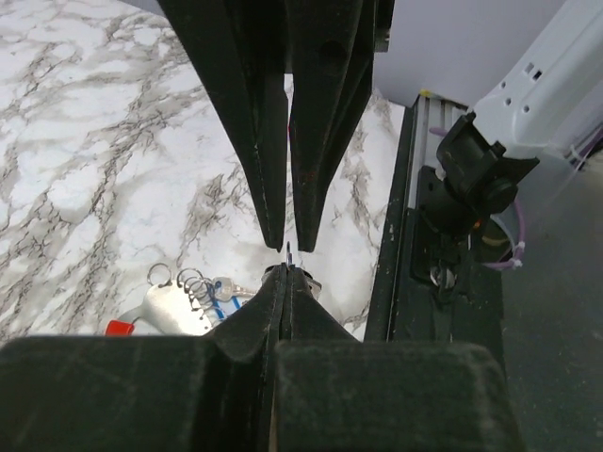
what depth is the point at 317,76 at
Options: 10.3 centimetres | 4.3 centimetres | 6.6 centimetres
10.3 centimetres
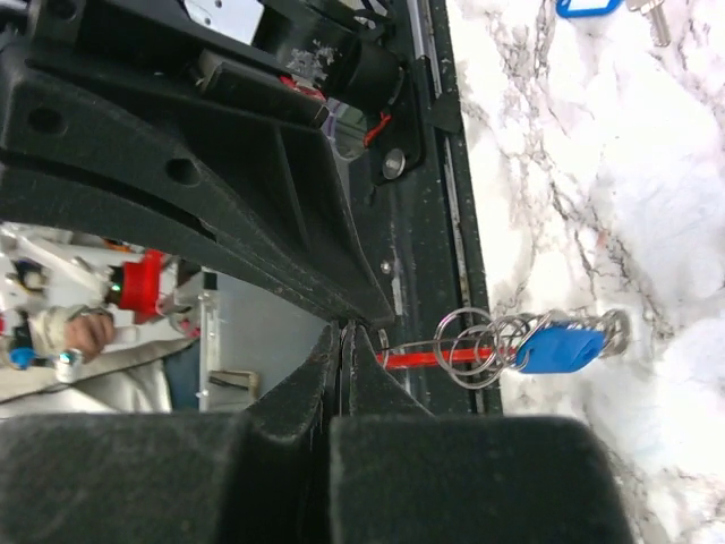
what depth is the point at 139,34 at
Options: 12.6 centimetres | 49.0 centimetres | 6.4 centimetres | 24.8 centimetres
12.6 centimetres
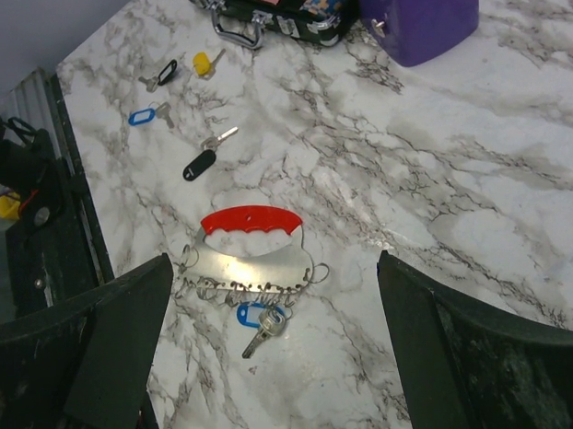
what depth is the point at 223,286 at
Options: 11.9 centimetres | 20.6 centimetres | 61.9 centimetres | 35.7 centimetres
35.7 centimetres
